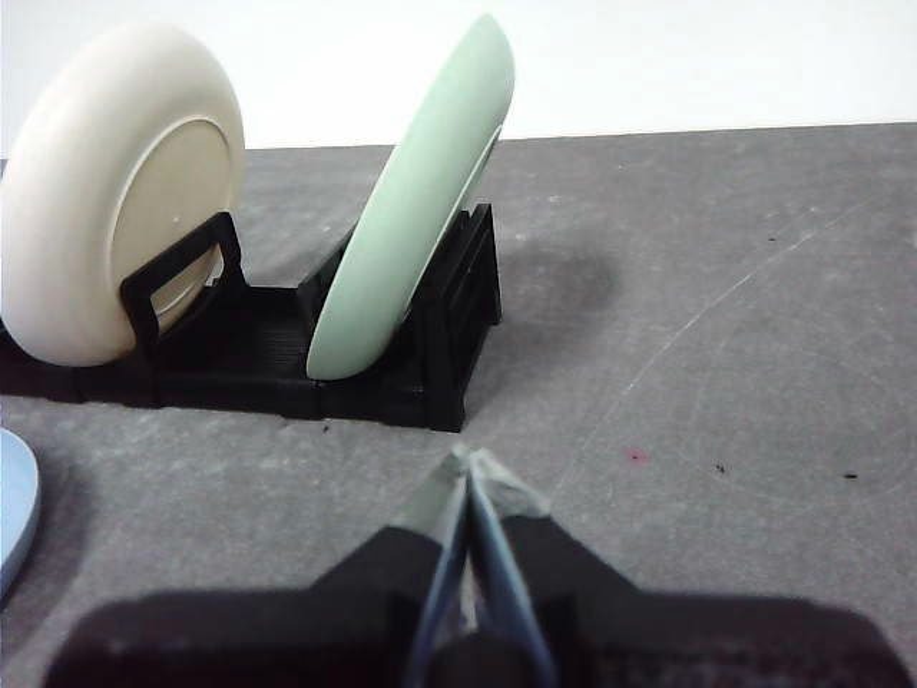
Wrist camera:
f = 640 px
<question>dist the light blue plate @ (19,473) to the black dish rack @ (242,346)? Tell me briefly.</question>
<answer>Approximately 5.6in.</answer>
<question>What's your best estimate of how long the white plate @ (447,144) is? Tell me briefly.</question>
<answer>Roughly 6.8in.</answer>
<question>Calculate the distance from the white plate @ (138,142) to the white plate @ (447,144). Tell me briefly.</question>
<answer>Close to 6.4in.</answer>
